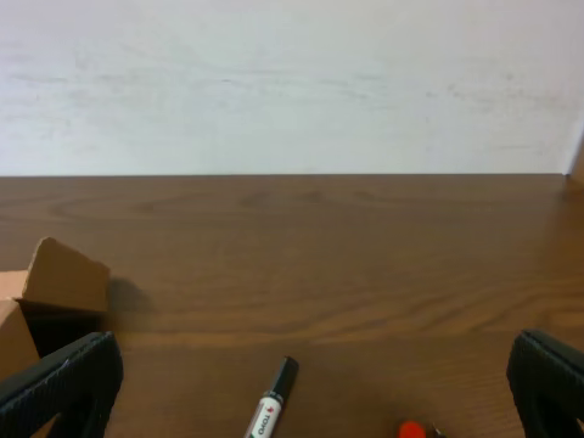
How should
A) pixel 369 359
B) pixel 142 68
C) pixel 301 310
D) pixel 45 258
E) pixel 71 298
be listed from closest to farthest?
pixel 45 258 → pixel 71 298 → pixel 369 359 → pixel 301 310 → pixel 142 68

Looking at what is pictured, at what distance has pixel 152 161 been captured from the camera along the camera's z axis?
0.572 metres

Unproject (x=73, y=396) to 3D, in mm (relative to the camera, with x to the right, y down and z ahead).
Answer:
(-43, 35, 78)

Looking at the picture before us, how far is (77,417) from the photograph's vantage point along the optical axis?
0.084 m

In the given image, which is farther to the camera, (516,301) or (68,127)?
(68,127)

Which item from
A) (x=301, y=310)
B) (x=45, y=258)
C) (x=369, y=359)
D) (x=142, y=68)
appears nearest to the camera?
(x=45, y=258)

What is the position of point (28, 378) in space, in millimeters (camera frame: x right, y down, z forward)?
(-46, 28, 71)

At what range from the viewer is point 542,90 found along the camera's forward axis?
603 millimetres

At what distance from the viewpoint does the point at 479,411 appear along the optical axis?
274 millimetres

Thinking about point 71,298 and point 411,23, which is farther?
point 411,23

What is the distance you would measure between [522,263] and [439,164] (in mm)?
253

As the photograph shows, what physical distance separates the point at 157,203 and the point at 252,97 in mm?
194

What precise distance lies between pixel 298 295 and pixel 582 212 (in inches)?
17.98

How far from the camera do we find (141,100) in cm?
52.7

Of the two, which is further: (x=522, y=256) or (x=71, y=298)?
(x=522, y=256)

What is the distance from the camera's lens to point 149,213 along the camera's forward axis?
0.504 metres

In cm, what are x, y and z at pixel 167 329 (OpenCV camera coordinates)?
(-10.5, 9.3, 33.6)

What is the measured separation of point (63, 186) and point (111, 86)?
0.503 ft

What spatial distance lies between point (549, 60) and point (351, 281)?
0.486 m

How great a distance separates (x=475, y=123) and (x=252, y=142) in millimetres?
355

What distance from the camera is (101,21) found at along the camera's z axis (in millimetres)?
478

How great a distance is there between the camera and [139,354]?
1.023 ft

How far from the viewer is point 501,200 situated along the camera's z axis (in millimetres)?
581
